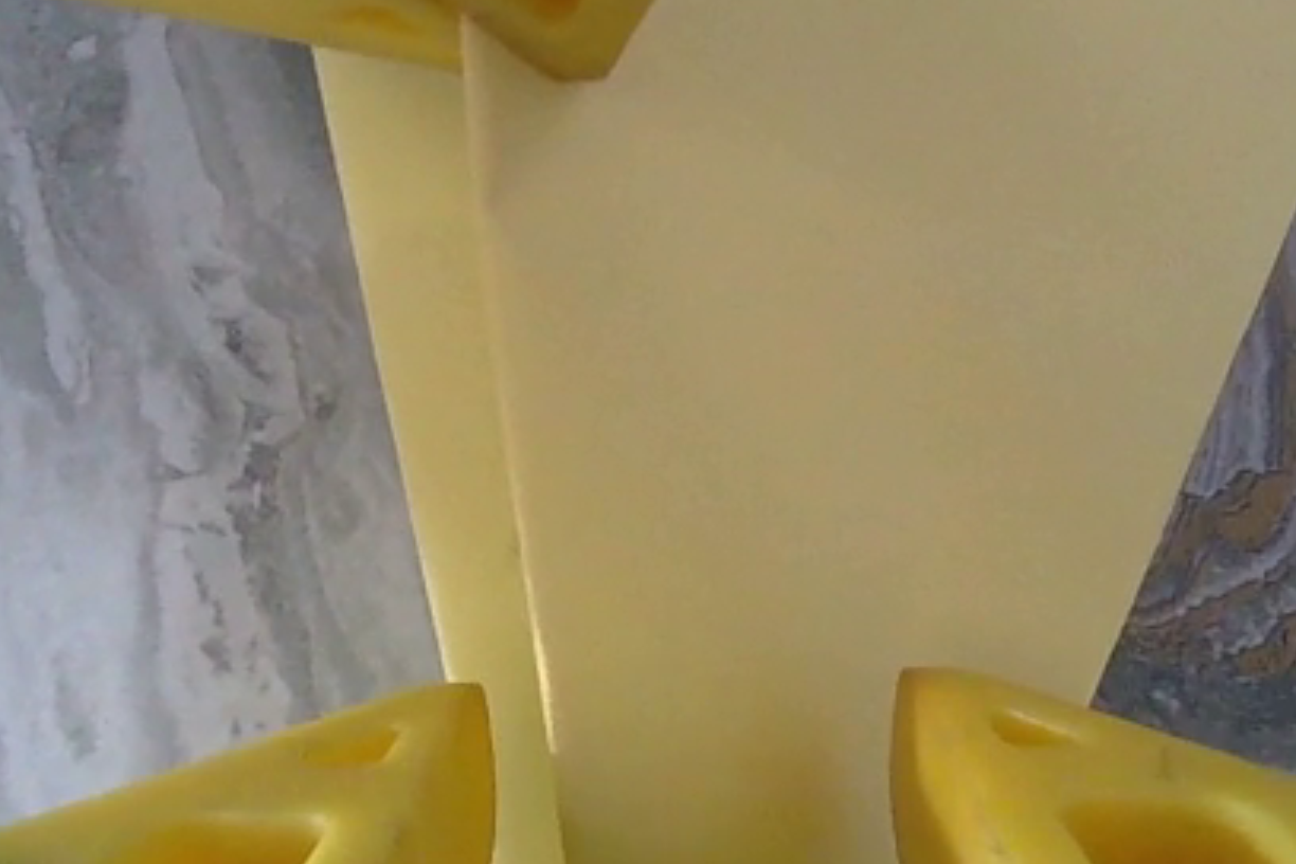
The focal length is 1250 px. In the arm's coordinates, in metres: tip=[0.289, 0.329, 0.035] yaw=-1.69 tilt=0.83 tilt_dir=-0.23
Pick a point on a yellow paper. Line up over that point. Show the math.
Yellow paper: at (875, 284)
Where the gripper would land: (684, 740)
Offset right in the image ≈ 0.017 m
Offset up in the image ≈ 0.039 m
Image right, in the arm's axes = (cos(yaw), sin(yaw)) = (cos(-1.69), sin(-1.69)) = (-0.119, -0.993)
Image up, in the arm's axes = (-sin(yaw), cos(yaw)) = (0.993, -0.119)
Move = offset right × image right + offset up × image up = 0.017 × (-0.119, -0.993) + 0.039 × (0.993, -0.119) = (0.037, -0.022) m
Target = tip + move = (0.289, 0.329) + (0.037, -0.022) = (0.326, 0.307) m
Distance to move = √(0.037² + (-0.022)²) = 0.043 m
Lined up to begin with (within 0.02 m)? 0.043 ≥ 0.02, so no
